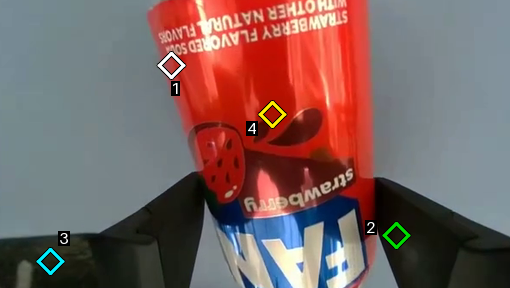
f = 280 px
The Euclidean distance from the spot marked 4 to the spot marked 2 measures 0.05 m.
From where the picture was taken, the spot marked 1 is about 0.08 m away.
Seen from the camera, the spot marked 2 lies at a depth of 0.08 m.
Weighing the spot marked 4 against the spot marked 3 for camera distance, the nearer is the spot marked 3.
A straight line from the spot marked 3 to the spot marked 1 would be 0.06 m long.
